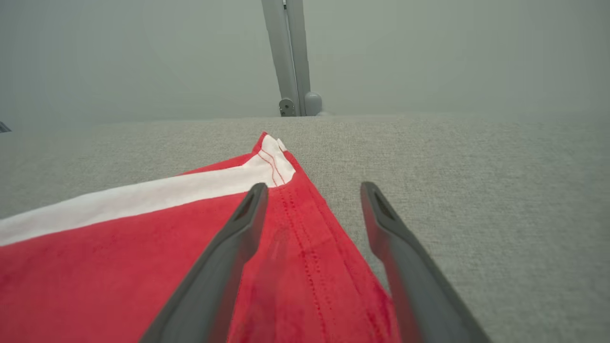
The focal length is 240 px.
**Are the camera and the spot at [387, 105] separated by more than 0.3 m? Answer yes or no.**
yes

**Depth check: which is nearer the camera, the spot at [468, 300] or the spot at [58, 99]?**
spot at [468, 300]

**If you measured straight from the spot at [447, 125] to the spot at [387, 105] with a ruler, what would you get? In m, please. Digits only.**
0.331

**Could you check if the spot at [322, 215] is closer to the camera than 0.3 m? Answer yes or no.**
yes

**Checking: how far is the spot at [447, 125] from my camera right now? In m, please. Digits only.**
0.216

